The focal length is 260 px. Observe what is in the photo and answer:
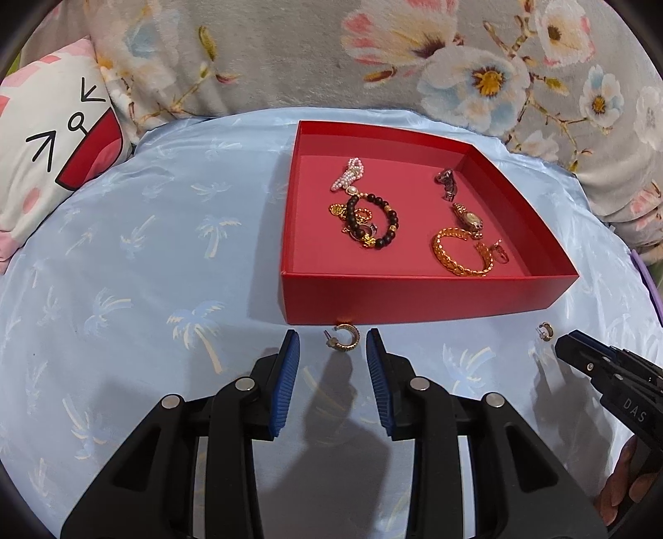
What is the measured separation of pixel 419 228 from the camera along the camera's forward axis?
0.226 metres

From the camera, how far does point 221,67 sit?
29.2 centimetres

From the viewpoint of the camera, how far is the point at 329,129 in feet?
0.907

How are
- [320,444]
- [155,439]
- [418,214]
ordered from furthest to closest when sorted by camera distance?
[418,214], [320,444], [155,439]

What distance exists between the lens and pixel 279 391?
3.04 inches

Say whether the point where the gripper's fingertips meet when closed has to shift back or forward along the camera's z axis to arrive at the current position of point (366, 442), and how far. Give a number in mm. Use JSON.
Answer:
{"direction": "back", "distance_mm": 23}

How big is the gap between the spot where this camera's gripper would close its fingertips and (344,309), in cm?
1.7

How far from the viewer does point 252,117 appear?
13.77 inches

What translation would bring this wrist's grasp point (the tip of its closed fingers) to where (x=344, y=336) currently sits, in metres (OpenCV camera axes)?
(0.008, 0.006, 0.018)

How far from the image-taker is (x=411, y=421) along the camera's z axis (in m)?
0.064

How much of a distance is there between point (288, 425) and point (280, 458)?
0.061 feet

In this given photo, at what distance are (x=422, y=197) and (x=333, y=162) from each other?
0.114 metres

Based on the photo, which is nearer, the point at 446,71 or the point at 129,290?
the point at 129,290

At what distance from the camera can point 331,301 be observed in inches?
5.24

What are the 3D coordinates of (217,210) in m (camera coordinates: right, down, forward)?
(-0.109, -0.056, 0.220)

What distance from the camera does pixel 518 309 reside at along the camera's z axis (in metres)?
0.166

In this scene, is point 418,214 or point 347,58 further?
point 347,58

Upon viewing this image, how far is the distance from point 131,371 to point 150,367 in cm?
1.6

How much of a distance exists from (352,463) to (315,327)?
8.3 centimetres

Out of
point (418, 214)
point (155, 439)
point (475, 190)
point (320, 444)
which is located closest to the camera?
point (155, 439)

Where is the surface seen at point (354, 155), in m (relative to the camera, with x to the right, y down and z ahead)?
(0.029, -0.146, 0.304)

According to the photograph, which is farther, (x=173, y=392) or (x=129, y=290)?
(x=129, y=290)

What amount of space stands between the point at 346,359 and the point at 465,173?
1.029ft

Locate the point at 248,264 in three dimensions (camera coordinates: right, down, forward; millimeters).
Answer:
(-61, -4, 180)

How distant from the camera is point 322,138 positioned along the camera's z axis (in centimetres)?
28.5

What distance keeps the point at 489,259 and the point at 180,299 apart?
0.252m

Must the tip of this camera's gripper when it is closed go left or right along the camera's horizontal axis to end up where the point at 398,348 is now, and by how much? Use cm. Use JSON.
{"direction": "right", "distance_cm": 4.1}
